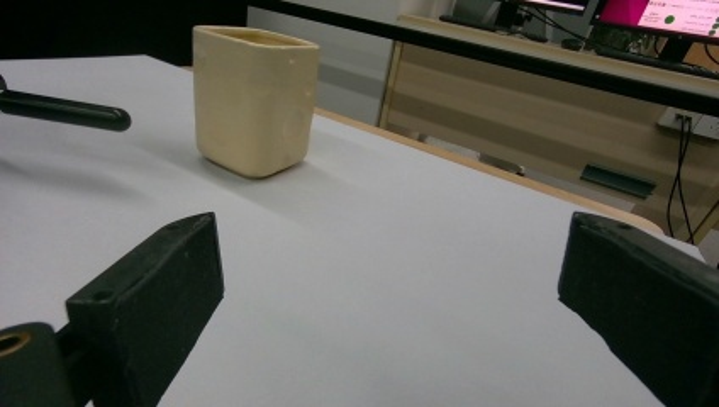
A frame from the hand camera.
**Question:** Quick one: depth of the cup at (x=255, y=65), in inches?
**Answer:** 10.3

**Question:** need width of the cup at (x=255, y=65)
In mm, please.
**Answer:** 97

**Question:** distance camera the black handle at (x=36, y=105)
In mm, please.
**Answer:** 245

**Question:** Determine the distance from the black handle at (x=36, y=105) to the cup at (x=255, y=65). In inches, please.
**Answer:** 5.8

